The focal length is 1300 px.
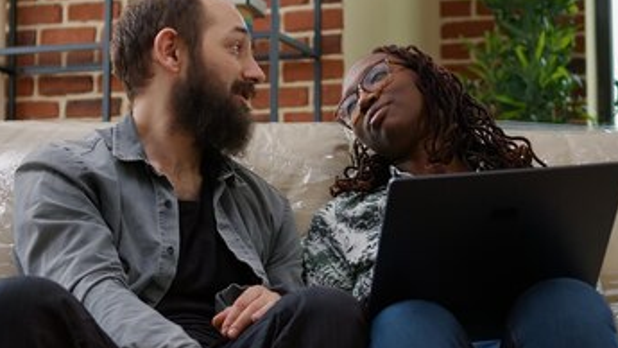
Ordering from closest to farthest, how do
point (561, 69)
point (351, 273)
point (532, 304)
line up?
1. point (532, 304)
2. point (351, 273)
3. point (561, 69)

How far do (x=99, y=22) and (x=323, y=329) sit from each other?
8.15 feet

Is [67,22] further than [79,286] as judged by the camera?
Yes

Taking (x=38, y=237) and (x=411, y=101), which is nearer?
(x=38, y=237)

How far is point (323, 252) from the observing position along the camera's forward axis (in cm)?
189

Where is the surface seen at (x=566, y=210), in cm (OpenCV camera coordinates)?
(29, 4, 148)

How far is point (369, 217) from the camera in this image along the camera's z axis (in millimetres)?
1885

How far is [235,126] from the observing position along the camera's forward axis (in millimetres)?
1932

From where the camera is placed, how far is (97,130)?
6.78 ft

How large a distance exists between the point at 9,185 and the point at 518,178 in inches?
39.0

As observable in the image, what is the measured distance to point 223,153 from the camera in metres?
1.95

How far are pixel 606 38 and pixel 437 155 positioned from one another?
2568 millimetres

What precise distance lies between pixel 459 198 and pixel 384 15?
2581mm

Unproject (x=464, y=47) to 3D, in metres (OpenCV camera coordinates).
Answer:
(0.53, -0.43, 4.38)

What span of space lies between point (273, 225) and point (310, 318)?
0.48 meters

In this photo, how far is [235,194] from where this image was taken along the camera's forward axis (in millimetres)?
1905

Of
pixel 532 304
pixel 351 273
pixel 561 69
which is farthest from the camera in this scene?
pixel 561 69

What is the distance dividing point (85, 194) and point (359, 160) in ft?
1.66

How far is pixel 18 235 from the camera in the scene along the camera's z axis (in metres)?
1.72

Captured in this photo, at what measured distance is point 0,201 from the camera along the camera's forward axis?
2087mm

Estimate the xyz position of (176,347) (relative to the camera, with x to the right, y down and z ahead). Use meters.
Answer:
(-0.15, 0.20, 1.49)

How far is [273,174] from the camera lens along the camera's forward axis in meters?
2.13
